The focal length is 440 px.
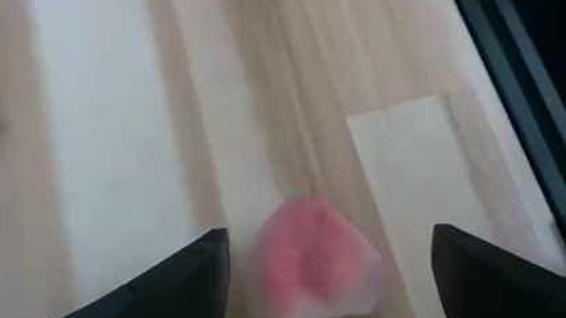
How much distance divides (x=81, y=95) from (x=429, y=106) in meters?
0.107

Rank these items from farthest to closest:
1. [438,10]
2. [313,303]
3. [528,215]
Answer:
[438,10], [528,215], [313,303]

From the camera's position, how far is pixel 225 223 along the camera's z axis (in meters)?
0.122

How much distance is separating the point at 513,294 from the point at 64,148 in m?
0.116

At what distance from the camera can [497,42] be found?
14.9 cm

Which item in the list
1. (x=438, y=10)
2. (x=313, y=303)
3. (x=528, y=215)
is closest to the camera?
(x=313, y=303)

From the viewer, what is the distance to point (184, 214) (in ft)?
0.400

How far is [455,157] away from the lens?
135 millimetres

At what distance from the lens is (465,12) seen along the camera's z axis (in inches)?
5.97

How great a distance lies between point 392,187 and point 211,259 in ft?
0.210

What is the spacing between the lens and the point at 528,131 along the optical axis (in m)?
0.138

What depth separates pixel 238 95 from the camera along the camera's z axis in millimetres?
135

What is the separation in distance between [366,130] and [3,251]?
106 millimetres

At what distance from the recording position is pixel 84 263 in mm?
116

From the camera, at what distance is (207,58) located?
13.8 centimetres

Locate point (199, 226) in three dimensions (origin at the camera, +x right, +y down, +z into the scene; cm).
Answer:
(-2.3, 1.9, 12.1)

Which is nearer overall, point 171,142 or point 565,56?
point 171,142

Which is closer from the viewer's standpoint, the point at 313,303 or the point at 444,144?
the point at 313,303

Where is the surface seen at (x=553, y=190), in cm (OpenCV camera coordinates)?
(8.3, 1.0, 13.2)

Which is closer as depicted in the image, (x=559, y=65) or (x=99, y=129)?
(x=99, y=129)

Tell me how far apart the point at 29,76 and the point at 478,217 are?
14.0cm

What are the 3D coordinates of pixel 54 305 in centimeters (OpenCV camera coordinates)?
(-5.8, 3.7, 11.2)

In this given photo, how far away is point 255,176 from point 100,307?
2.62 inches
